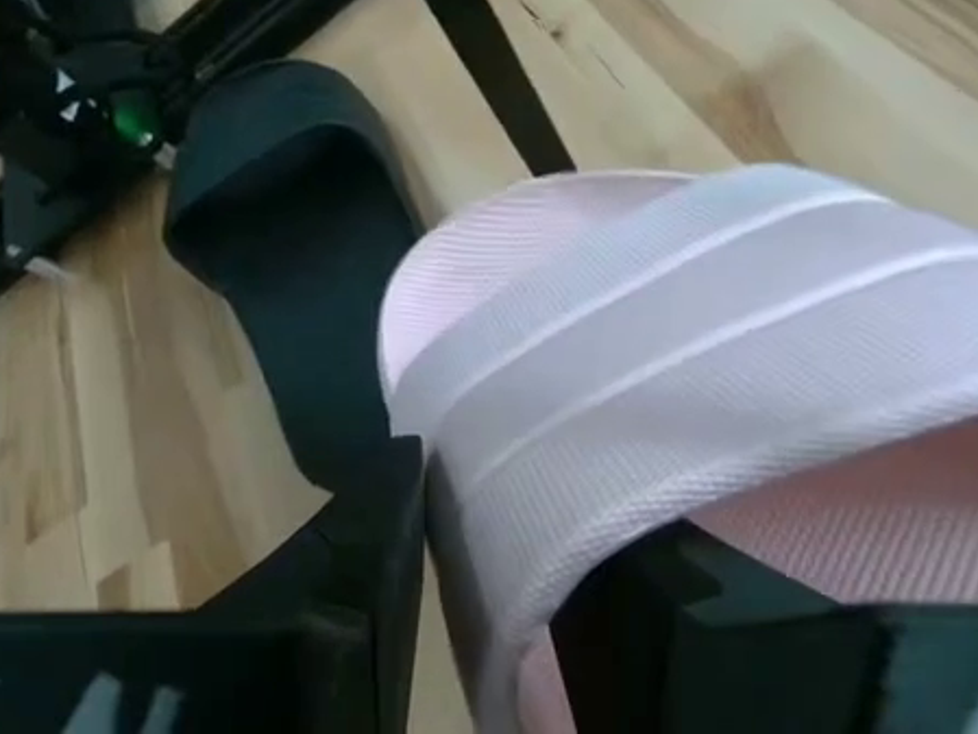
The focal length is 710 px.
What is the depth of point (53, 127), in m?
0.374
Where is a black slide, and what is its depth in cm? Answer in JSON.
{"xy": [295, 229], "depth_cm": 29.6}
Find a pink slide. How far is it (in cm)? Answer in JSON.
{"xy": [739, 351], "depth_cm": 8.3}
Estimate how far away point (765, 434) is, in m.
0.072
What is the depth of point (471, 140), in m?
0.296
